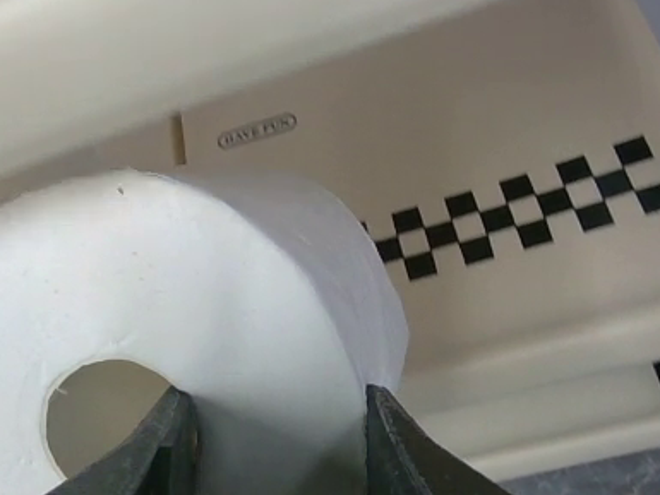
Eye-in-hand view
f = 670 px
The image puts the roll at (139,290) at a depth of 132 mm.
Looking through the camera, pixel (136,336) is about 133 mm away.
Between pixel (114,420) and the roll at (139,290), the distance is 36 mm.
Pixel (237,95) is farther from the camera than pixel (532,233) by 81 mm.
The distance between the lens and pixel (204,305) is 131 mm.
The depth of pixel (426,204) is 306 mm.
